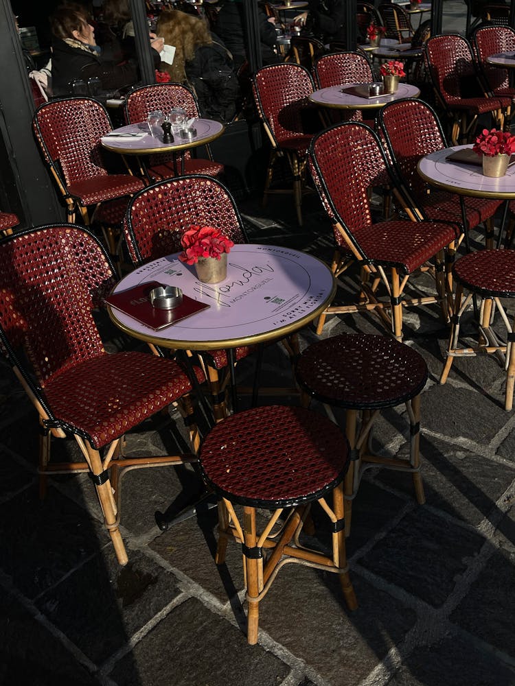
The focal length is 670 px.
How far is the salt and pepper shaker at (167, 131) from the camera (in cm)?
459.8
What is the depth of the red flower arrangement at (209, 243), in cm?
250.8
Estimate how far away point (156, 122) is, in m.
4.73
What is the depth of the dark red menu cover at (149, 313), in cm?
238.9
